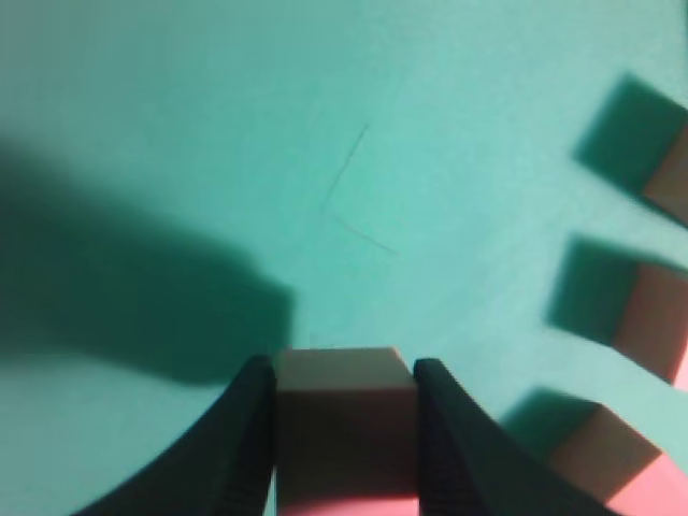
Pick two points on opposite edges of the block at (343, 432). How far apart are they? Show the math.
True span ≈ 2.8 cm
Endpoints: (277, 432), (416, 432)
Span in the image = 416 − 277 = 139 px
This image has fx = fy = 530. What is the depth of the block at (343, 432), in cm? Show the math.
Distance from the camera = focal length × true span ÷ span in the image = 530 × 2.8 ÷ 139 = 10.7 cm
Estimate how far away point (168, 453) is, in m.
0.080
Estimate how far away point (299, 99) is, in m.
0.154
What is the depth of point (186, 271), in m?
0.157
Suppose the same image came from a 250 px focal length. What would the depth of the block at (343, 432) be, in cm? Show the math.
Distance from the camera = focal length × true span ÷ span in the image = 250 × 2.8 ÷ 139 = 5.0 cm
